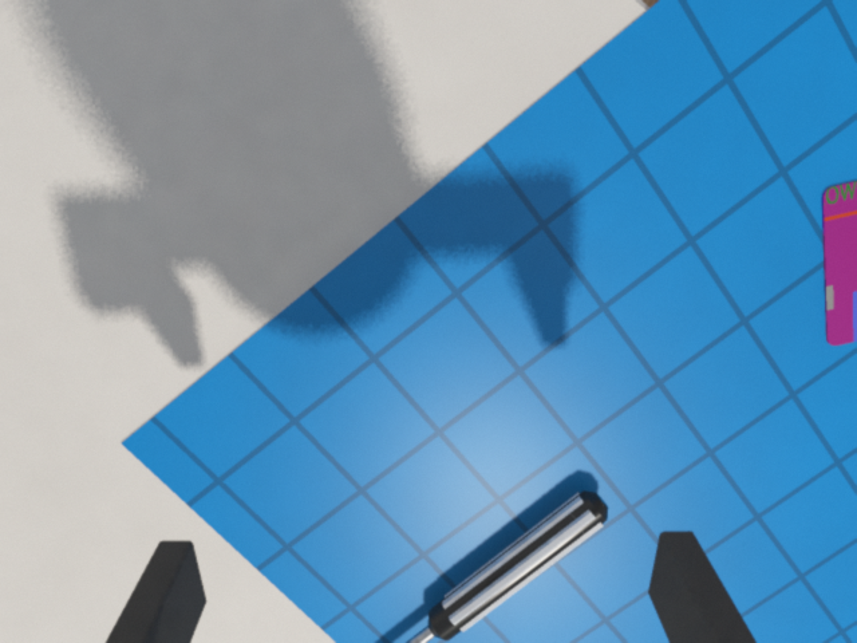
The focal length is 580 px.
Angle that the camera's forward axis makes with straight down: 16 deg
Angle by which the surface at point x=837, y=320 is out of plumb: 90 deg
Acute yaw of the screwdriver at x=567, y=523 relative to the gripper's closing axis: 40 deg
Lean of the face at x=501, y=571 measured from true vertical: 37 deg
